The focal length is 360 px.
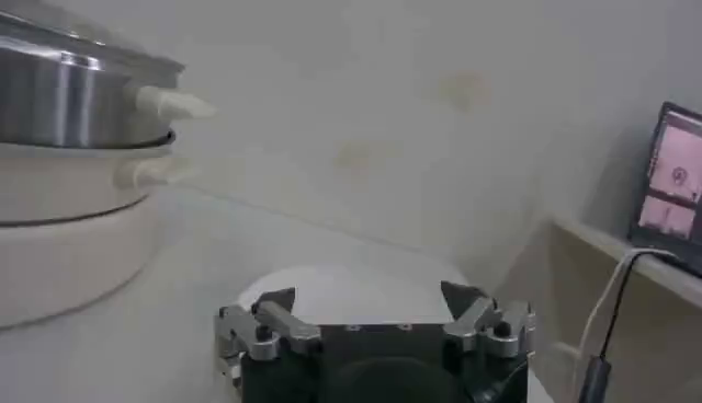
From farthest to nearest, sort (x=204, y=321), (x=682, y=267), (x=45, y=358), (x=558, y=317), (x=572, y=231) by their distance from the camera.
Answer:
1. (x=558, y=317)
2. (x=572, y=231)
3. (x=682, y=267)
4. (x=204, y=321)
5. (x=45, y=358)

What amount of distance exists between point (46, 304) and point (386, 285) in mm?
357

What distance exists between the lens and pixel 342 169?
68.3 cm

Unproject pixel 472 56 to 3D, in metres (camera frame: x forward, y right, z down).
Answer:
(0.643, 0.214, -0.272)

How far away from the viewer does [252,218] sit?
628 millimetres

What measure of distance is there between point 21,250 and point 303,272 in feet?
0.87

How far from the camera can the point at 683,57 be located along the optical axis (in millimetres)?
663

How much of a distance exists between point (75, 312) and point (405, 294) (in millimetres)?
361

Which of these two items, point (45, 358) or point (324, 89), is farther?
point (324, 89)

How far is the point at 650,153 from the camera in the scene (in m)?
0.63

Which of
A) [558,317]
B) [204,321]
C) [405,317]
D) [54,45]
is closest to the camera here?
[54,45]

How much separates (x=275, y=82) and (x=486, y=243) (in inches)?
20.43

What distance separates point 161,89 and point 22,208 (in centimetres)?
13.4

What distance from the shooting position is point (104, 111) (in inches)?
10.34

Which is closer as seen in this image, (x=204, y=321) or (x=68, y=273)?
(x=68, y=273)

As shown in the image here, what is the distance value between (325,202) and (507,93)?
39.8 centimetres

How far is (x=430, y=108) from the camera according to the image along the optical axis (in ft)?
2.18

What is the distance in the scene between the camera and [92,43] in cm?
23.8

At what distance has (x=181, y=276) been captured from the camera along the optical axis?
1.328ft

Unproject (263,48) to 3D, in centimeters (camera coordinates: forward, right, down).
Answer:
(62.2, -15.7, -27.6)

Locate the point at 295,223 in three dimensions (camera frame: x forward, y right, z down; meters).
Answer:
(0.668, -0.108, 0.032)

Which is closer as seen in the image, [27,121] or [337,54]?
[27,121]

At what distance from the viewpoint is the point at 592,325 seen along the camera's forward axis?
556 mm
